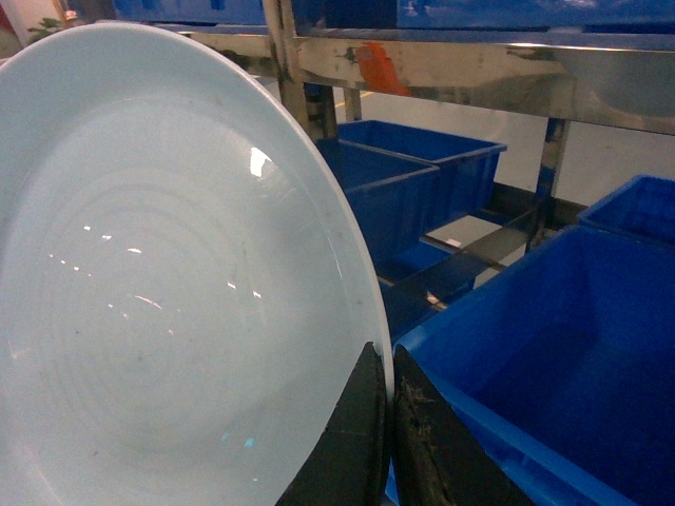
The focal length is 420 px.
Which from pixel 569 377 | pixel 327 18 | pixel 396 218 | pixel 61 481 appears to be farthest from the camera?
pixel 396 218

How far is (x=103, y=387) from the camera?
14.0 centimetres

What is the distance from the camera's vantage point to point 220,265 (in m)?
0.12

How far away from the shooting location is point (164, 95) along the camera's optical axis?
0.12 metres

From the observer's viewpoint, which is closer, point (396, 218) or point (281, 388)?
point (281, 388)

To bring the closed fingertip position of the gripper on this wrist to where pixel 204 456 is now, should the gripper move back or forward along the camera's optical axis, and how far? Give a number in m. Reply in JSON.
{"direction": "forward", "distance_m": 0.025}

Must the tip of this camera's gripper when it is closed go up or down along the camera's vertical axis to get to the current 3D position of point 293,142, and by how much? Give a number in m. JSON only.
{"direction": "up", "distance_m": 0.050}

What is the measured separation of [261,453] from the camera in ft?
0.39

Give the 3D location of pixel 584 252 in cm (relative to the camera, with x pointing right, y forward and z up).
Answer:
(36.5, 62.9, 1.7)

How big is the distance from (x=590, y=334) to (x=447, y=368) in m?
0.35

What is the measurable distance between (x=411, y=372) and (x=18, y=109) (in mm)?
143

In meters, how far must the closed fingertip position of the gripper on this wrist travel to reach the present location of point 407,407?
0.02

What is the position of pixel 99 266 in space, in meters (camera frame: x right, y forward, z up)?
(-0.079, 0.137, -0.001)

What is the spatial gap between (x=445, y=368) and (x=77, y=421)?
0.37 meters

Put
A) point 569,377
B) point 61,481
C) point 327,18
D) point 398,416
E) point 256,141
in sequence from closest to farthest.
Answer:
point 398,416
point 256,141
point 61,481
point 327,18
point 569,377

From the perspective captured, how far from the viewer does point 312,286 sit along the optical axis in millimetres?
106

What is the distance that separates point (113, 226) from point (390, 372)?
10.2 centimetres

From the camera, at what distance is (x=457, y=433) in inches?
2.79

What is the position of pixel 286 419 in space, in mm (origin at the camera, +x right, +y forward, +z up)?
(-15, 116, -43)

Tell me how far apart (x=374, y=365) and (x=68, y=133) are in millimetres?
125

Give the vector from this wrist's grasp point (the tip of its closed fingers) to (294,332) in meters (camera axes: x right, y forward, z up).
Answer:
(-0.022, 0.015, 0.004)

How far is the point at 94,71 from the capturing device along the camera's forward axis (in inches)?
4.77

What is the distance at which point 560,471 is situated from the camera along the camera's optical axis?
0.26 m

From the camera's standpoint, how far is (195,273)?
0.12 meters

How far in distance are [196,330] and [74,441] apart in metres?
0.07

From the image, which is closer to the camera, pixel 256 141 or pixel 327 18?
pixel 256 141
